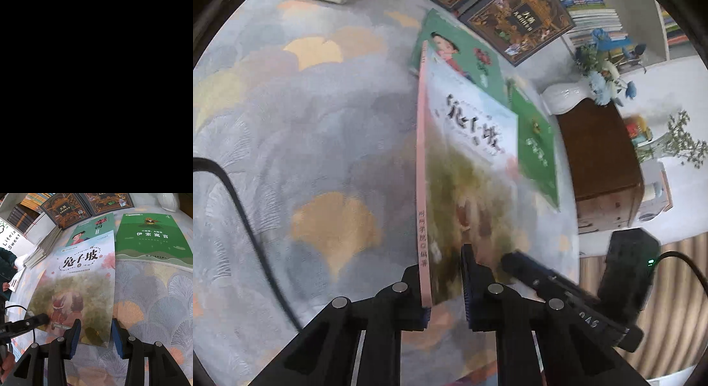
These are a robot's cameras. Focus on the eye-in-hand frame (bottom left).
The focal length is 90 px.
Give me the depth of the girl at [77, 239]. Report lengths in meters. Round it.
About 0.26 meters.
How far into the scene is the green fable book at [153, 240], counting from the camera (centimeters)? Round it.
13 centimeters.
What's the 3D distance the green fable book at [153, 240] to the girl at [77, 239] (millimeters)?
I'd say 219 millimeters.
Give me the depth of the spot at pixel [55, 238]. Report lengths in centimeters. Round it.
Approximately 36 centimeters.
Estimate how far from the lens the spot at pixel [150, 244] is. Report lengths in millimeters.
The spot at pixel [150, 244] sits about 133 millimeters away.
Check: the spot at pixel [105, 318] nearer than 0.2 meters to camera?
yep
